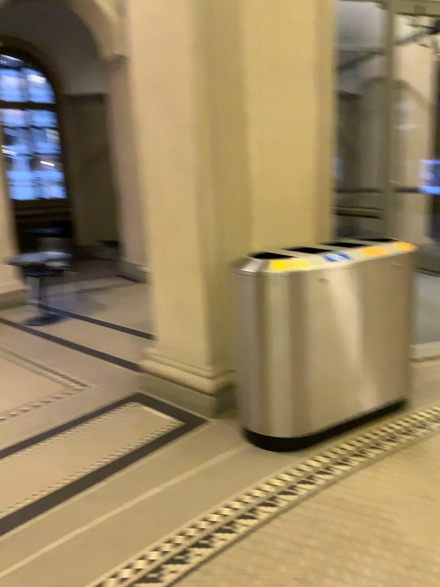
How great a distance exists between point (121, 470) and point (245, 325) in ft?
3.13

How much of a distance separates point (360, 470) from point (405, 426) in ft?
1.78

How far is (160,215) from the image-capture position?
9.64 feet

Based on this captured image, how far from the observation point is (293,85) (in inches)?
118

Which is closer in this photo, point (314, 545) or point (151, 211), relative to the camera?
point (314, 545)

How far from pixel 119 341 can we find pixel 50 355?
58cm

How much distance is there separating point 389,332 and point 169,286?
1.36m

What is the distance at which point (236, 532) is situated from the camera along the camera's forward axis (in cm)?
198

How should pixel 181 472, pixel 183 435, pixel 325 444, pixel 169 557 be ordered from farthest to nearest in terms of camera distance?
pixel 183 435
pixel 325 444
pixel 181 472
pixel 169 557

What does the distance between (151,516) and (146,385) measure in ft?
4.26

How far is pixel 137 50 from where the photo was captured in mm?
2814

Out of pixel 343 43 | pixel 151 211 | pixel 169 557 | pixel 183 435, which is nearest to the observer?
pixel 169 557

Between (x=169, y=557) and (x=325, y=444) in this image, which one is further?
(x=325, y=444)

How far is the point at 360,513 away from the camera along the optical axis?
2.04 m

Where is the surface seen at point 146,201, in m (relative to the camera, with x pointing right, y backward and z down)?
(-0.45, -3.02, -0.53)

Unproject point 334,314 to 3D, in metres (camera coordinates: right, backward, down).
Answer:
(0.62, -2.62, 0.15)

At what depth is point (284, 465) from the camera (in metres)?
2.41

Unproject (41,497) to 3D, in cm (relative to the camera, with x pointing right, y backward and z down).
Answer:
(-82, -225, 97)

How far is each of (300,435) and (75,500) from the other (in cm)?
117

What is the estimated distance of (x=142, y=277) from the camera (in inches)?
128

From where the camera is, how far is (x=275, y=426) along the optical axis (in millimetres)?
2537

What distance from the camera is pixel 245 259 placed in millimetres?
2498
